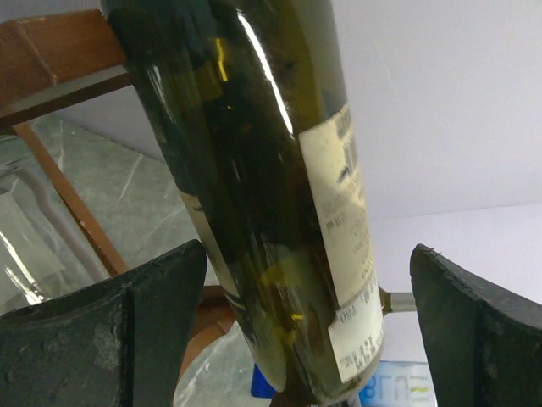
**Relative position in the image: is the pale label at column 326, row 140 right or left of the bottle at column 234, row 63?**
Right.

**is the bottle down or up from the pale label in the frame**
Up.

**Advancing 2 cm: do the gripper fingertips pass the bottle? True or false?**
True.

